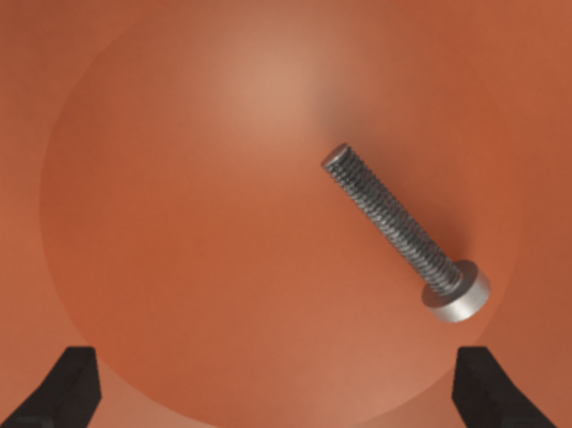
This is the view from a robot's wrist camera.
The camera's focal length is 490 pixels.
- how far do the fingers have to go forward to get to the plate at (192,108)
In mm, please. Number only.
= 28
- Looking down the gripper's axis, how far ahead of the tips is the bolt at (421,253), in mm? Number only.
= 15
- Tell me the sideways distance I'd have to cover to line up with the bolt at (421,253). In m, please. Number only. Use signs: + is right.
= 0.03
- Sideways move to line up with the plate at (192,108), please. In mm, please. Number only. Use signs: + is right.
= -19
